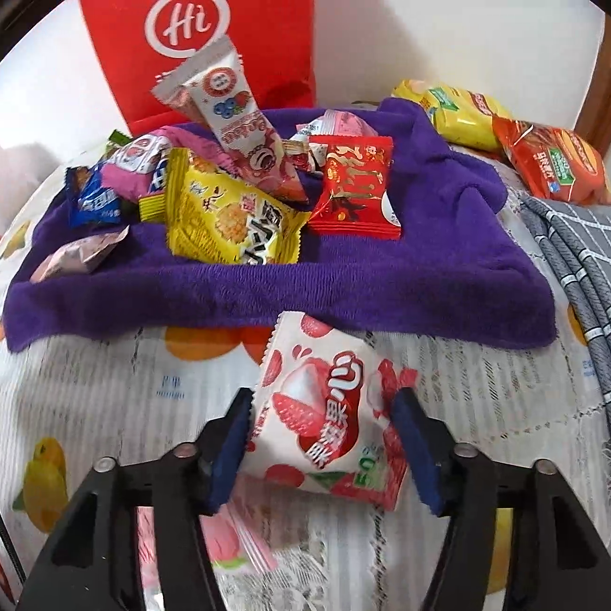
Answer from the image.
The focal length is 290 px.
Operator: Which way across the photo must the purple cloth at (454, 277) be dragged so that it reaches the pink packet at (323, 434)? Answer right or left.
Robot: left
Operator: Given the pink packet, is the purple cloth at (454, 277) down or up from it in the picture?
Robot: up
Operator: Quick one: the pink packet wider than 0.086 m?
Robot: nope
